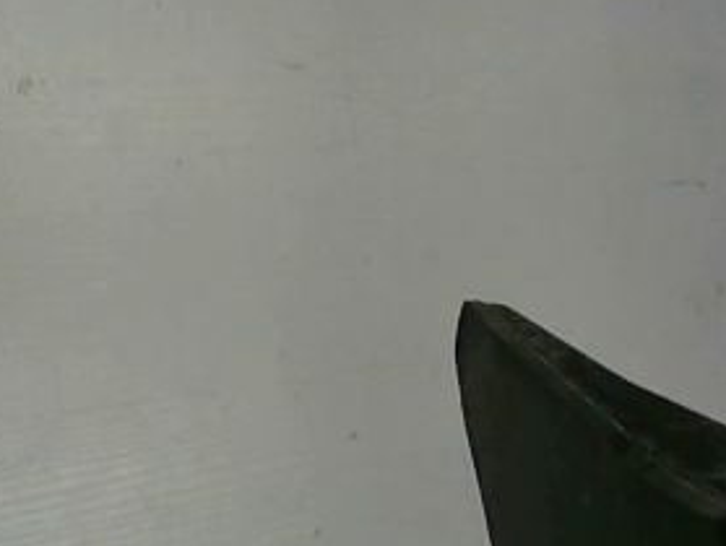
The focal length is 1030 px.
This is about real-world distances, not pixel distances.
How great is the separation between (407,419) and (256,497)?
69 millimetres

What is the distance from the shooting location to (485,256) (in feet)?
1.393

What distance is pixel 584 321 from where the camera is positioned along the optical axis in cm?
45.1

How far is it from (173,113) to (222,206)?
0.124ft

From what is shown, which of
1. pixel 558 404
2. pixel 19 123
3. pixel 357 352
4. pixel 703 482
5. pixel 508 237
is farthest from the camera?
pixel 508 237

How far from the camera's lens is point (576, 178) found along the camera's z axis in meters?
0.450

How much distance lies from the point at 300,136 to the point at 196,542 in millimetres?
150

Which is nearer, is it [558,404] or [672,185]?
[558,404]

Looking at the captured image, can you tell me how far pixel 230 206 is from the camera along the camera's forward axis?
364 mm

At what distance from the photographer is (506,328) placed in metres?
0.135

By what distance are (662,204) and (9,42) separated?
29.6 cm

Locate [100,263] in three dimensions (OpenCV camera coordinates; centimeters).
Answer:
(-8.9, -0.3, 33.7)

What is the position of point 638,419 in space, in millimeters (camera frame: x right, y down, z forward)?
(26, 14, 103)

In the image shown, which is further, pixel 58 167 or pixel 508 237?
pixel 508 237

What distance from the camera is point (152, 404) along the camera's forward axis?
34.7 cm

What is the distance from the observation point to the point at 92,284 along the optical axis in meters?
0.336

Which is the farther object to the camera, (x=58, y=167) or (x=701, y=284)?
(x=701, y=284)

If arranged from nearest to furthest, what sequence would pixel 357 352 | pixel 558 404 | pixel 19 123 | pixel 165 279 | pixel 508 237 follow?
pixel 558 404 → pixel 19 123 → pixel 165 279 → pixel 357 352 → pixel 508 237

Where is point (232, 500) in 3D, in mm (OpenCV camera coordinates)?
(-47, 80, 363)

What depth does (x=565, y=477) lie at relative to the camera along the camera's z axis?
0.111 meters

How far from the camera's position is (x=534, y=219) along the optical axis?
0.438m

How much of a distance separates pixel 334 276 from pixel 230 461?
0.256 ft

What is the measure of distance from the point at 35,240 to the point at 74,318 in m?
0.029
